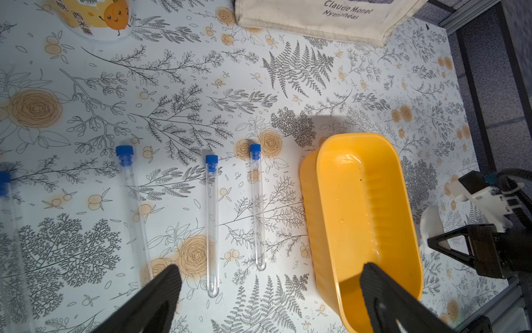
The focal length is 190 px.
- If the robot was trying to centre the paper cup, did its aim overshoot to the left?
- no
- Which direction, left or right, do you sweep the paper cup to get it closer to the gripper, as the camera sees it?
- right
